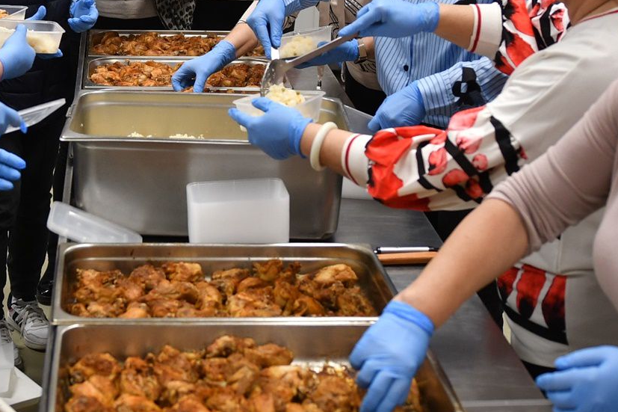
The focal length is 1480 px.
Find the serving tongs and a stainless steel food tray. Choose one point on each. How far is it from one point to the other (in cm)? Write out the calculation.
Serving tongs: pixel (293, 62), depth ≈ 286.7 cm
Stainless steel food tray: pixel (200, 333), depth ≈ 201.4 cm
Offset across the image ≈ 46.2 cm
Depth offset = 286.7 - 201.4 = 85.3 cm
Total distance = √(offset across the image² + depth offset²) = √(46.2² + 85.3²) = 97.0 cm
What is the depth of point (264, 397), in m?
1.831
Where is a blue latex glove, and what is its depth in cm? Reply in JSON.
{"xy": [605, 389], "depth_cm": 163.5}
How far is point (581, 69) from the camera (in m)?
1.988
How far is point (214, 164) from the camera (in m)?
2.495
